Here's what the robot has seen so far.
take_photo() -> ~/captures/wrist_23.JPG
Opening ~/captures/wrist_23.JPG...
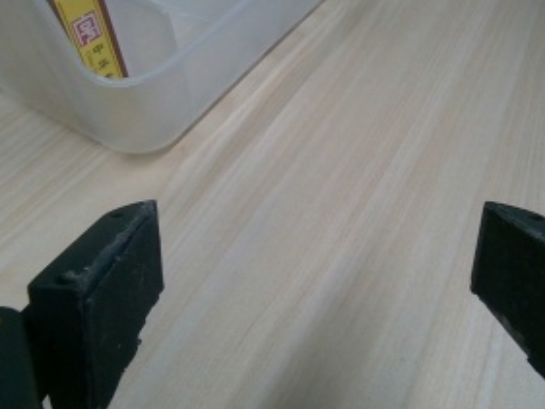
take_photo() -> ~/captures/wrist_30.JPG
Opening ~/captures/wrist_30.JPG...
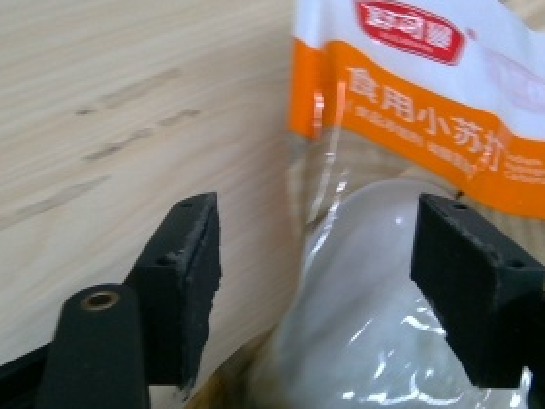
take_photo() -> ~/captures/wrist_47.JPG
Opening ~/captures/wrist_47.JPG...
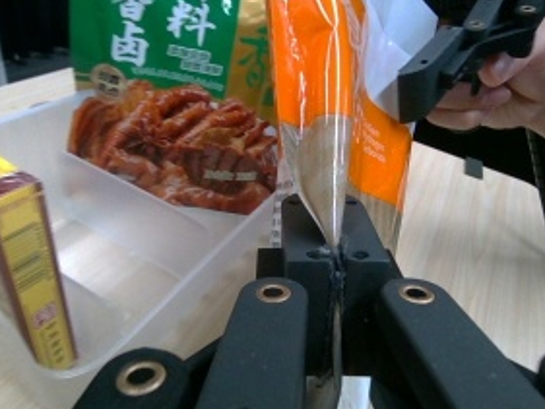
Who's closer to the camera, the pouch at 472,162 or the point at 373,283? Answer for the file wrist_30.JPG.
The point at 373,283

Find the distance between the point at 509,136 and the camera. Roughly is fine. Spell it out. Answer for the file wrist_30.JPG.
Eighteen centimetres

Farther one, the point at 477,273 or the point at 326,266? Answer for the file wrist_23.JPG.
The point at 326,266

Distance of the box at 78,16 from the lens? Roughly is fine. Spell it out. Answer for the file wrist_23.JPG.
Fifteen centimetres

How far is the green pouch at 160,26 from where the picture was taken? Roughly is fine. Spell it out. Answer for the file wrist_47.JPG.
Twenty-seven centimetres

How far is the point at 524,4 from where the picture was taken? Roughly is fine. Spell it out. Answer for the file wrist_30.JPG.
Twenty-seven centimetres

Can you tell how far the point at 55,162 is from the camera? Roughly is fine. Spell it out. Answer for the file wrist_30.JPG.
Sixteen centimetres

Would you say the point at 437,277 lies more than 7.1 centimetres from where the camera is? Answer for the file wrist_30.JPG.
Yep

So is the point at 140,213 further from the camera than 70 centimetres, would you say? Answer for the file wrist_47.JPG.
Nope

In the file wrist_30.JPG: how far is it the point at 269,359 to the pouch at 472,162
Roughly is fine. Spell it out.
Twelve centimetres

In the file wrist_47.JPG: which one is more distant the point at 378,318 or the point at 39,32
The point at 39,32

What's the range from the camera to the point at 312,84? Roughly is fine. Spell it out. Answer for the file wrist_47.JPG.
Ten centimetres

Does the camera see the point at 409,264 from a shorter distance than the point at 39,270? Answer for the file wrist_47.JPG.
Nope

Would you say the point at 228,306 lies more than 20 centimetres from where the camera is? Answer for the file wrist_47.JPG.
Yep

